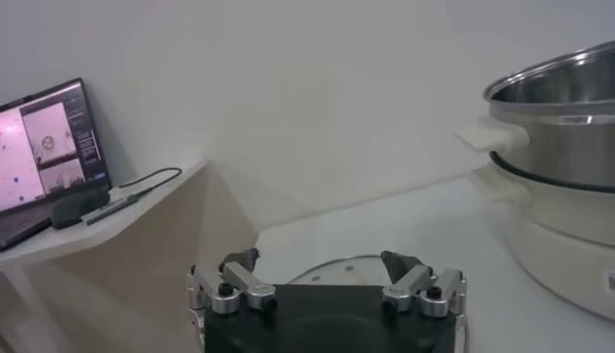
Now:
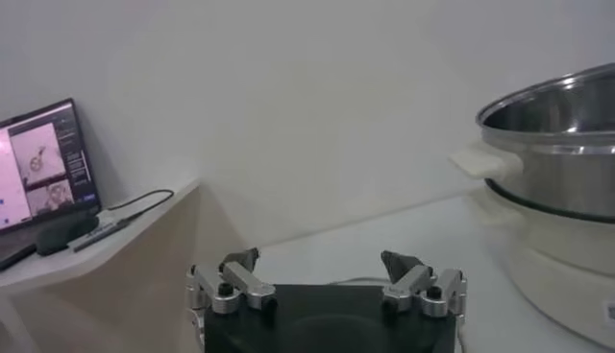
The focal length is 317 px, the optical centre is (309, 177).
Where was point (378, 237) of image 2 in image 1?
[382, 218]
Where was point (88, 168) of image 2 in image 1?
[98, 147]
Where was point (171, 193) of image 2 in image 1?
[179, 171]
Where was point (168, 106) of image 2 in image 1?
[175, 86]
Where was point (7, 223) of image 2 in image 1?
[21, 200]
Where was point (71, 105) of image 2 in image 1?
[80, 84]
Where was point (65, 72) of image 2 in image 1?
[74, 51]
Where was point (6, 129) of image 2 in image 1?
[18, 109]
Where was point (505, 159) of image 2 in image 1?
[511, 132]
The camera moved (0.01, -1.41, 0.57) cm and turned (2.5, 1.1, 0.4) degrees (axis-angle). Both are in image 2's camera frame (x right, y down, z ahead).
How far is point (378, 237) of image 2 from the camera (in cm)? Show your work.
Same point in image 1: (382, 218)
Lens distortion: small
With the camera's turn undone = (382, 218) rotated by (-2.5, -1.1, -0.4) degrees = (376, 231)
Disparity in y = 231 - 237 = -6 px, too small to triangulate
Depth by eye ≈ 62.5 cm
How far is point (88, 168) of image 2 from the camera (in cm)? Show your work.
Same point in image 1: (98, 147)
Lens distortion: small
With the camera's turn undone = (98, 147) rotated by (-2.5, -1.1, -0.4) degrees = (90, 162)
Disparity in y = 162 - 168 = -6 px, too small to triangulate
Depth by eye ≈ 68.5 cm
